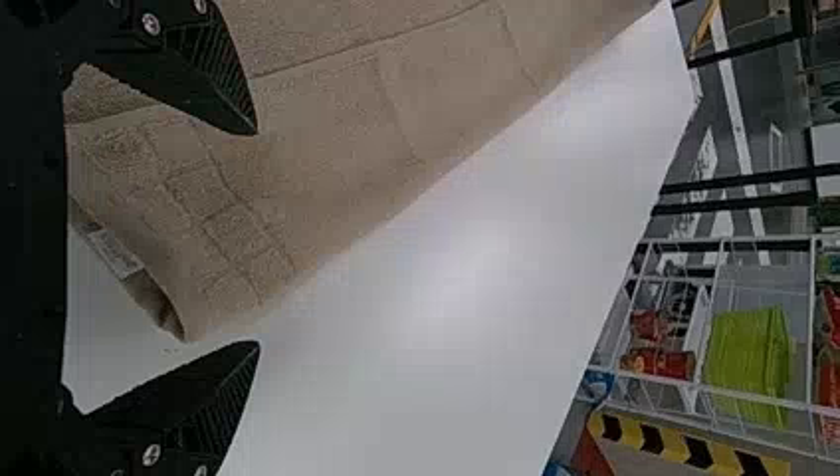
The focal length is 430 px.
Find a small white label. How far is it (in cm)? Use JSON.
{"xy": [123, 262], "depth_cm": 21.6}
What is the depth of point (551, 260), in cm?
50.5
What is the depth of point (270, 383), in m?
0.270
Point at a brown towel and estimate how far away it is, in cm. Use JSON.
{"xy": [214, 213], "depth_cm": 26.3}
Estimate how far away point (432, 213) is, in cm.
37.6
